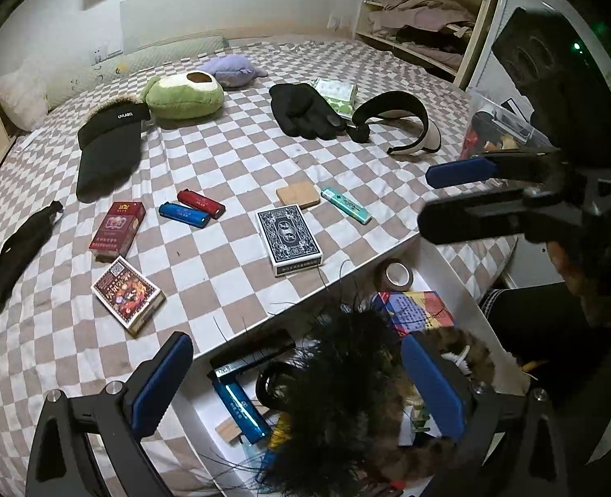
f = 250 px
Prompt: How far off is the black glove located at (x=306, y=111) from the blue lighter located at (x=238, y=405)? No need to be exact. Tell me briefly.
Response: 521mm

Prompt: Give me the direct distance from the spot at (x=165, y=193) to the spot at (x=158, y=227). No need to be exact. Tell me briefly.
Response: Close to 68mm.

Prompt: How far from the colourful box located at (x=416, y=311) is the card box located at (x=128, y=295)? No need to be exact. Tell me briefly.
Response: About 303mm.

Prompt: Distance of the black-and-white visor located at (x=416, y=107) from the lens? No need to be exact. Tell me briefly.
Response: 445mm.

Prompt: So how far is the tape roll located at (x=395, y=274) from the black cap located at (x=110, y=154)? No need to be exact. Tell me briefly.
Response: Best guess: 488mm.

